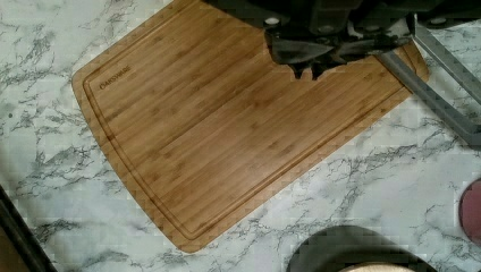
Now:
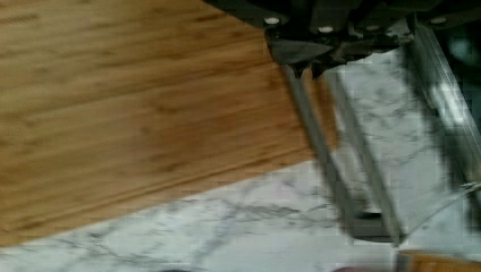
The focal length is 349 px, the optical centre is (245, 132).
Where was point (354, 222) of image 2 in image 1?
[472, 137]
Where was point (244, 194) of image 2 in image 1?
[359, 148]
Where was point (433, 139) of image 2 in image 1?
out of view
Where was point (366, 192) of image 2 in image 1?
[474, 104]
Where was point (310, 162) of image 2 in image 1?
[408, 99]
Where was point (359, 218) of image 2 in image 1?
[478, 131]
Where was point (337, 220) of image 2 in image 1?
[454, 140]
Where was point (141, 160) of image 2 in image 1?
[261, 152]
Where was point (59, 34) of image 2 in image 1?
[154, 75]
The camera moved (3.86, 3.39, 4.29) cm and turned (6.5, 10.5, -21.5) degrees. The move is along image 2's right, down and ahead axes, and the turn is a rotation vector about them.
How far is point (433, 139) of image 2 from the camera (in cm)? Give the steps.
In image 1: out of view, so can't triangulate
Estimated depth ~ 49.1 cm
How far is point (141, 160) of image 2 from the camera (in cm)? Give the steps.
In image 1: (261, 152)
Lens distortion: small
Corrected for the turn = (261, 152) rotated by (-6.5, -10.5, 21.5) degrees = (182, 184)
Disparity in x = 182 - 141 = 41 px
Pixels from centre = 182 - 245 = -63 px
Depth = (focal length * move right - pixels from centre * move ahead) / disparity = (349 * 3.86 - (-63) * 4.29) / 41 = (1347.14 - (-270.27)) / 41 = 1617.41 / 41 = 39.4 cm
